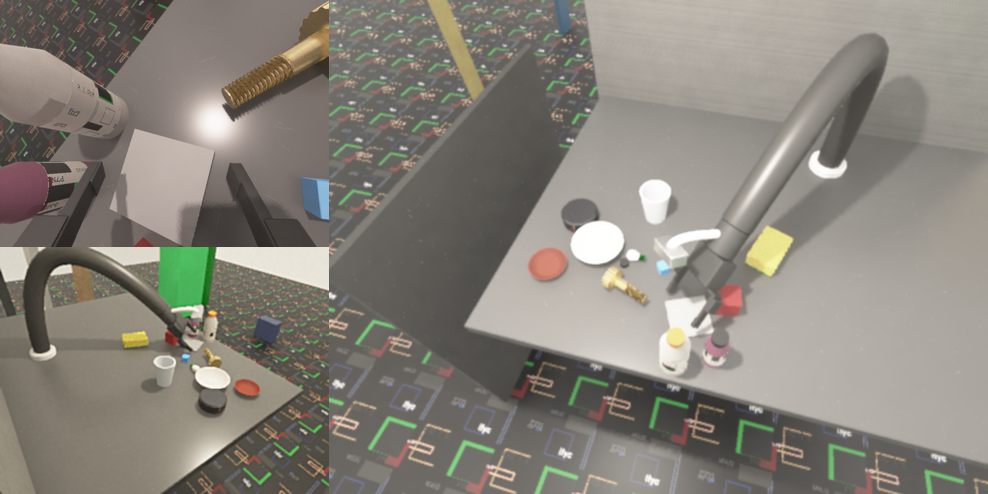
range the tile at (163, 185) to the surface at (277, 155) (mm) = 99
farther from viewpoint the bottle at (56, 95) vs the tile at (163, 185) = tile
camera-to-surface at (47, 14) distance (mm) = 1780
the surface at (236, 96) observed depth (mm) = 121
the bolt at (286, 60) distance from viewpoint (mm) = 115
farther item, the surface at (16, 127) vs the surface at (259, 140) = surface at (16, 127)
